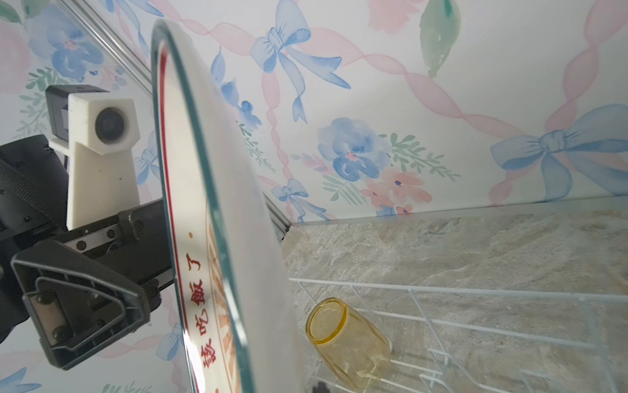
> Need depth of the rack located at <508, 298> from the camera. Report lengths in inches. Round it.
16
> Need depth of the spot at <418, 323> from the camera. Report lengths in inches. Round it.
18
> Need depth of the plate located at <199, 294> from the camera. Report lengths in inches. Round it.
7
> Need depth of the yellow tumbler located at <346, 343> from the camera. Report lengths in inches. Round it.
15
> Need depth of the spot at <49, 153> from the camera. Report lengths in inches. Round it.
10
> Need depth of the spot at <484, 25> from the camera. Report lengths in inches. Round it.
15
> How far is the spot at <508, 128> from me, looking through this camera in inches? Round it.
17
